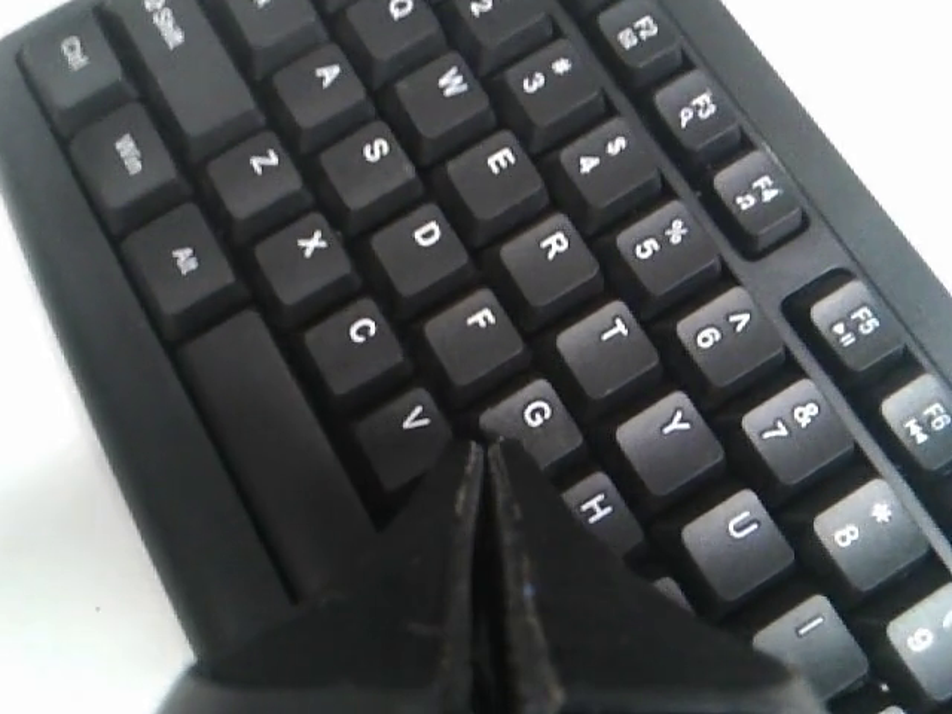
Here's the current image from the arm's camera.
[request] so is the keyboard at (359, 234) left of the tool tip or what
[A] No
[B] Yes
[reply] [B] Yes
[request] How far ahead of your fingertips is the keyboard at (359, 234), counting only the way the gripper faces?
[A] 153 mm
[B] 33 mm
[C] 71 mm
[D] 330 mm
[reply] [B] 33 mm
[request] To center the gripper's aim on the keyboard at (359, 234), which vertical direction in the camera picture?
[A] up
[B] down
[reply] [A] up
